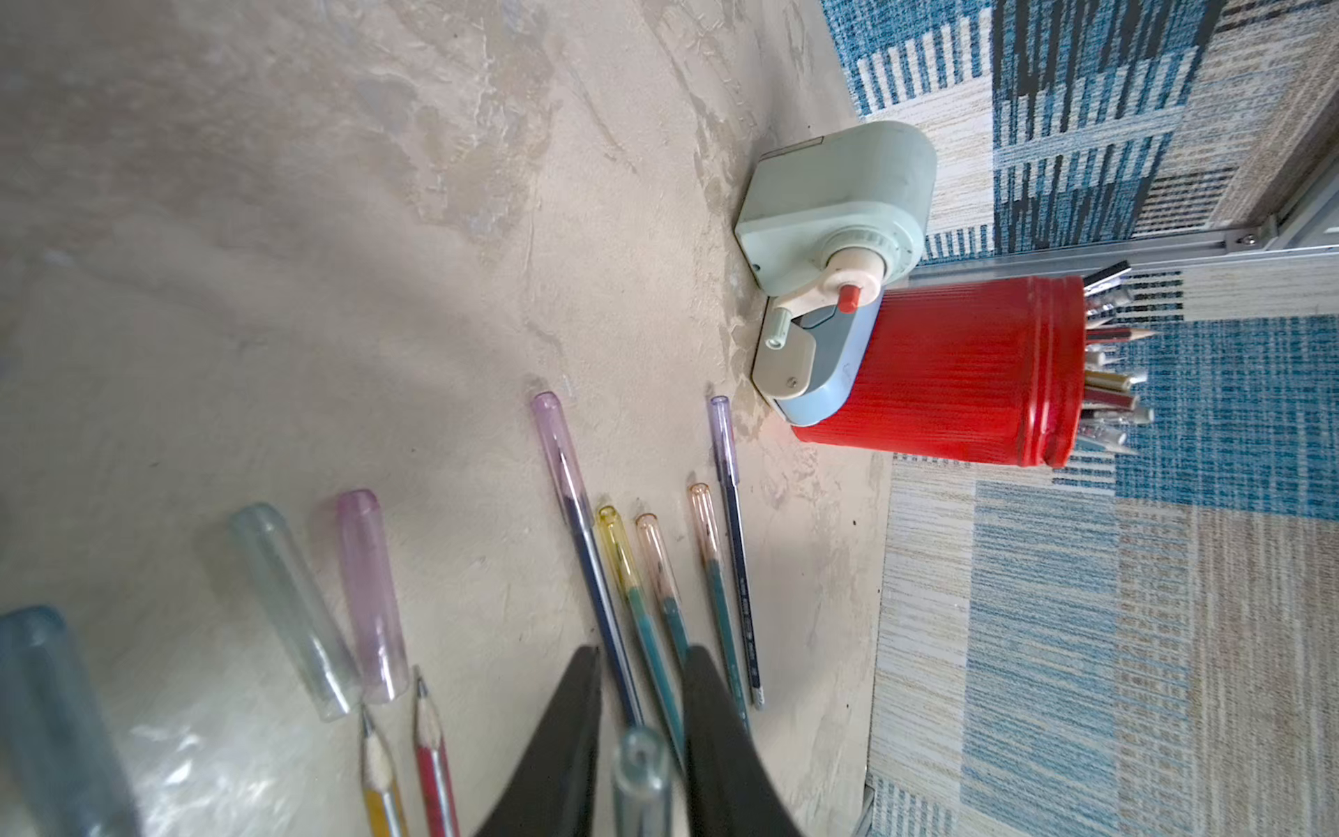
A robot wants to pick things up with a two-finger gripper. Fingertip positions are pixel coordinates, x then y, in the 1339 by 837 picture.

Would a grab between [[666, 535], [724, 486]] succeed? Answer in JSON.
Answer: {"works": false, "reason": "blocked"}

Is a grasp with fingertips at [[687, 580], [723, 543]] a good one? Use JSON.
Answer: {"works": true}

